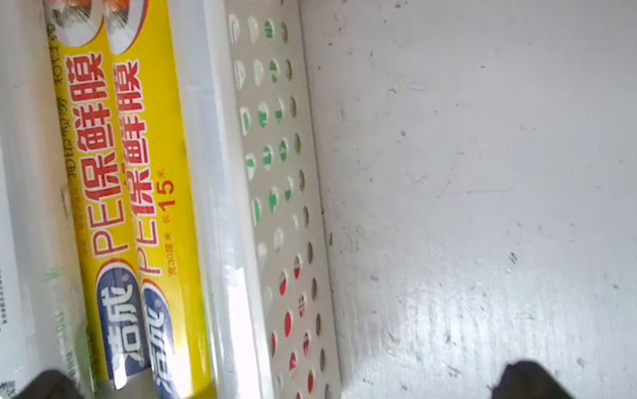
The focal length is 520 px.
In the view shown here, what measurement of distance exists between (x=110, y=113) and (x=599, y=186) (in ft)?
0.679

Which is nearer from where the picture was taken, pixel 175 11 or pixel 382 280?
pixel 175 11

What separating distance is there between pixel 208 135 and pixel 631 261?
166mm

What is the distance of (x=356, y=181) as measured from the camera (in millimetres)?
236

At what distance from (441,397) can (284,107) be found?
0.457ft

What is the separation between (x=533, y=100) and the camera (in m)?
0.205

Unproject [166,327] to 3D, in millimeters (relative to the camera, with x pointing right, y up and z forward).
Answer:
(-71, -52, 242)

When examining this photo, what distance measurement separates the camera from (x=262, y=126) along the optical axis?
0.572 ft

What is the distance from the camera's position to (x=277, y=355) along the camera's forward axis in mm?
181

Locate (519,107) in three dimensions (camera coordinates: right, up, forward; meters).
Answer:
(0.078, 0.035, 0.208)

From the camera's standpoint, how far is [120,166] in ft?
0.787

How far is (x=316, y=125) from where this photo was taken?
23.5cm

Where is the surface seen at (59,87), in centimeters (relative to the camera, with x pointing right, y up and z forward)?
(-12.3, 4.9, 22.8)

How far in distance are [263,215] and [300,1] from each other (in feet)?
0.327

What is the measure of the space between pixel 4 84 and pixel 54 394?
15.3cm

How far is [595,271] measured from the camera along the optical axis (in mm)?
214

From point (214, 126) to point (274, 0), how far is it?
5.2 centimetres

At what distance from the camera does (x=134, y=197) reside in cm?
23.1

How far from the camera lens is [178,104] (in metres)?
0.219
